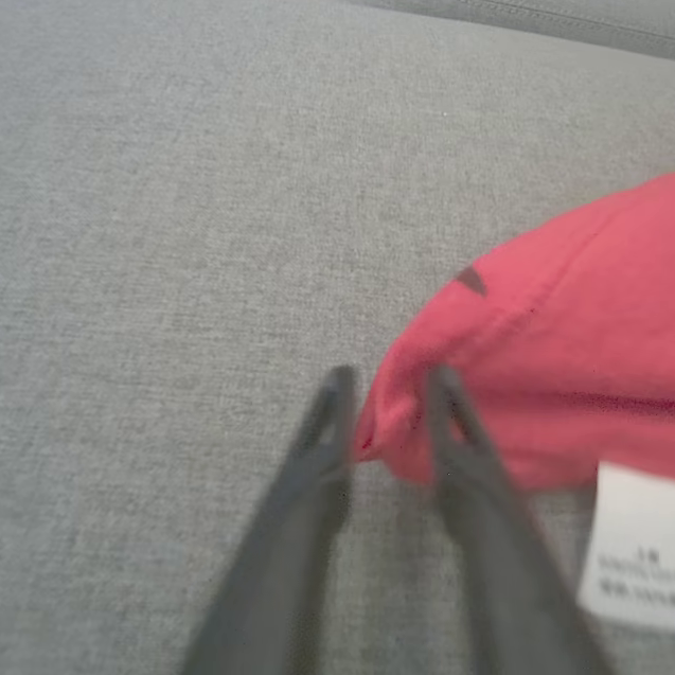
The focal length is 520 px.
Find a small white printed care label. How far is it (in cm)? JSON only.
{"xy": [654, 511], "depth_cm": 11.7}
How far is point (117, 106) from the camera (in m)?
0.187
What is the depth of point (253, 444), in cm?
11.7
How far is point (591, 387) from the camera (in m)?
0.115
